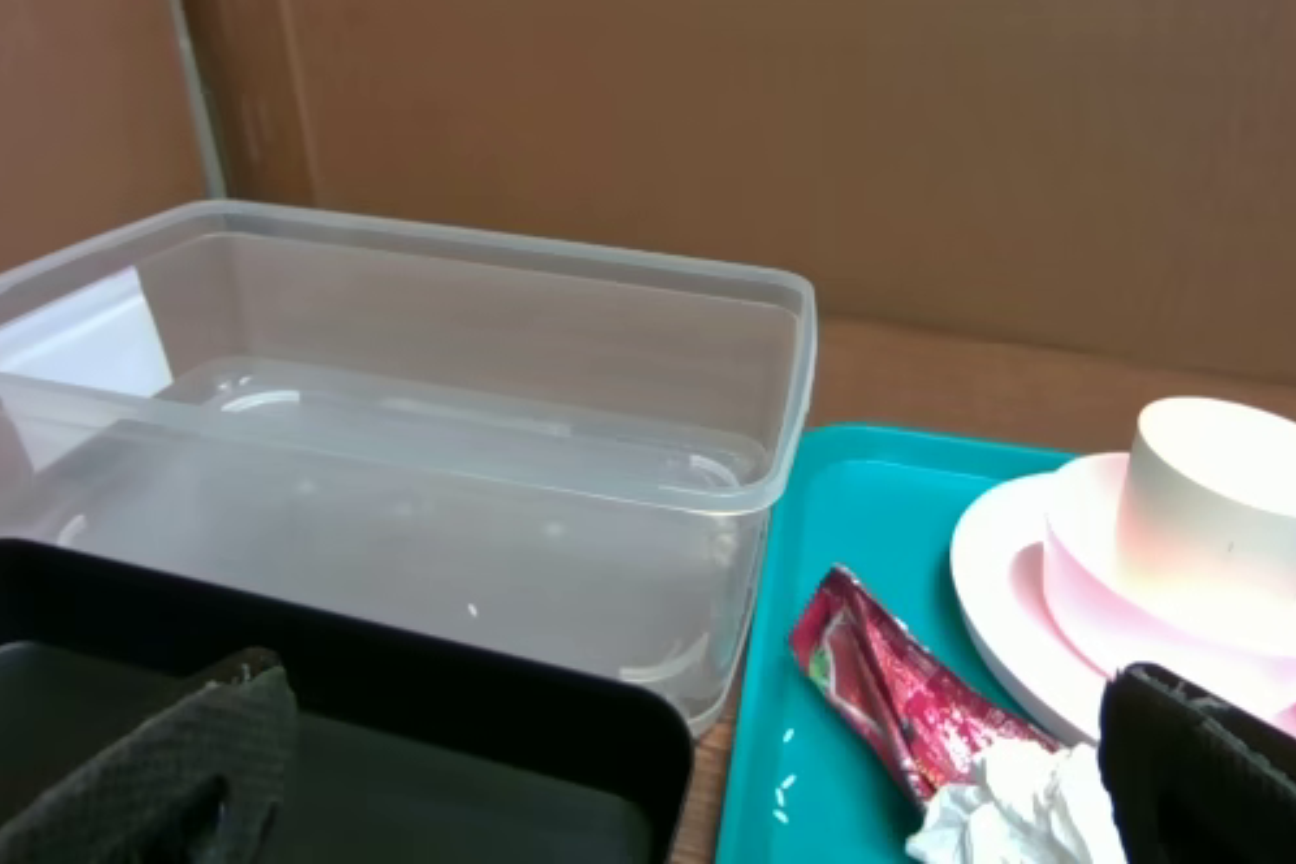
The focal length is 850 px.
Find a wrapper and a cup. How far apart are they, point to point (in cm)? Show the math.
Wrapper: pixel (893, 683), depth ≈ 27.9 cm
Cup: pixel (1240, 506), depth ≈ 27.3 cm
Offset in the image plane ≈ 12.6 cm
Depth offset = 27.9 − 27.3 = 0.6 cm
Total distance = √(offset in the image plane² + depth offset²) = √(12.6² + 0.6²) = 12.6 cm
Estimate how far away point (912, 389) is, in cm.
53.4
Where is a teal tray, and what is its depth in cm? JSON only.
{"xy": [766, 709], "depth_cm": 29.3}
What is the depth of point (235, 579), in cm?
31.9
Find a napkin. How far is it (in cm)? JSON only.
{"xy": [998, 818], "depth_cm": 20.7}
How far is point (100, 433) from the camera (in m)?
0.280
